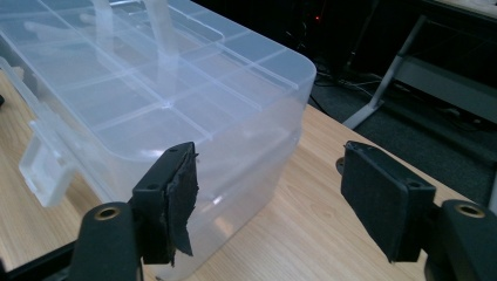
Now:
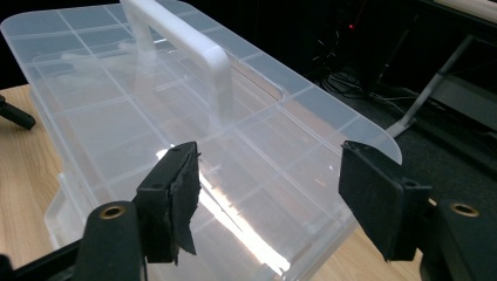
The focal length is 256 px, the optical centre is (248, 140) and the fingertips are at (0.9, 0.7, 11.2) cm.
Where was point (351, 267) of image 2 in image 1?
[304, 199]
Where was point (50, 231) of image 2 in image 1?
[26, 176]
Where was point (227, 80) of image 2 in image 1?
[163, 6]
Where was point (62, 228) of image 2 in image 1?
[37, 176]
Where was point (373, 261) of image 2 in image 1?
[327, 195]
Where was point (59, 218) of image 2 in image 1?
[33, 168]
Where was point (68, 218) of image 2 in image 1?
[43, 166]
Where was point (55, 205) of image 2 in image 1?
[30, 152]
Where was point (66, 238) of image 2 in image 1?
[42, 183]
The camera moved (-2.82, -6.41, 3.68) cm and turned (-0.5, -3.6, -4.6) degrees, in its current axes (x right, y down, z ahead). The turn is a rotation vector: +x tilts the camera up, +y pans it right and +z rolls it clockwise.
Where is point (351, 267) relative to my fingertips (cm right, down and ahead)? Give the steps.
Match in image 1: (304, 199)
Lens distortion: small
Corrected for the turn = (304, 199) rotated by (0.5, 3.6, 4.6) degrees = (316, 203)
Shift in y = 203 - 267 = -64 px
Pixels from centre = 203 - 140 = 63 px
Depth = (focal length * move down - pixels from centre * move ahead) / shift = (256 * (-6.41) - 63 * 3.68) / (-64) = (-1640.96 - 231.84) / (-64) = -1872.8 / (-64) = 29.3 cm
Right of the camera ≈ 11.9 cm
Down from the camera ≈ 14.8 cm
Offset = (right, down, depth) - fingertips = (11.9, 14.8, 29.3) - (0.9, 0.7, 11.2) = (11.0, 14.1, 18.1) cm
Is that point where the fingertips would close? no
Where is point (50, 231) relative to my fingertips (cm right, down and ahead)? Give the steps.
Match in image 1: (26, 176)
Lens distortion: small
Corrected for the turn = (26, 176) rotated by (0.5, 3.6, 4.6) degrees = (51, 156)
Shift in y = 156 - 231 = -75 px
Pixels from centre = 156 - 140 = 16 px
Depth = (focal length * move down - pixels from centre * move ahead) / shift = (256 * (-6.41) - 16 * 3.68) / (-75) = (-1640.96 - 58.88) / (-75) = -1699.84 / (-75) = 22.7 cm
Right of the camera ≈ -17.7 cm
Down from the camera ≈ 8.2 cm
Offset = (right, down, depth) - fingertips = (-17.7, 8.2, 22.7) - (0.9, 0.7, 11.2) = (-18.6, 7.5, 11.5) cm
Is that point where the fingertips would close? no
